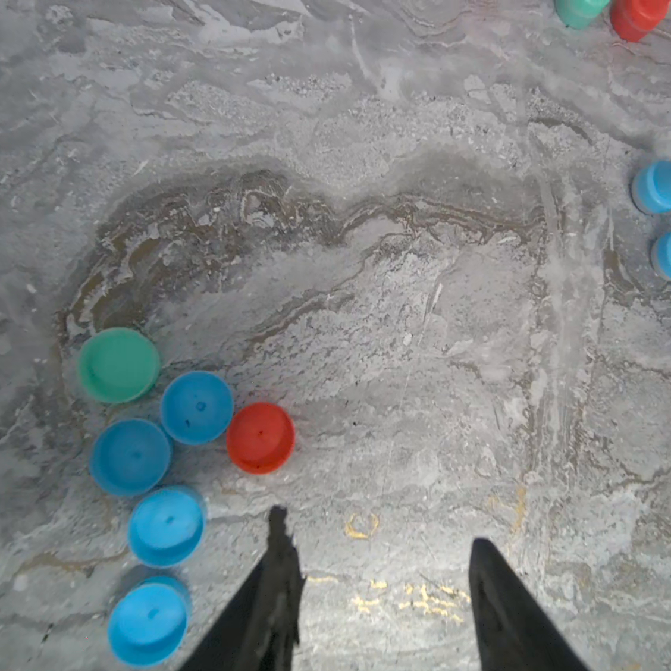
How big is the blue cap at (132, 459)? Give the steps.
Actual size ≈ 2.6 cm
Endpoints: (104, 430), (156, 483)
Apparent size = sqrt((156 - 104)^2 + (483 - 430)^2) = 74 px
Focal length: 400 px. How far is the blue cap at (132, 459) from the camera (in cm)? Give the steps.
Depth = focal length * actual size / apparent size = 400 * 2.6 / 74 = 14.1 cm
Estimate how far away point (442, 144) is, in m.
0.20
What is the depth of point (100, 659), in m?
0.14
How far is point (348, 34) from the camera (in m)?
0.19
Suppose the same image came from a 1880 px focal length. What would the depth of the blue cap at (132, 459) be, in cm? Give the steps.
Depth = focal length * actual size / apparent size = 1880 * 2.6 / 74 = 66.1 cm
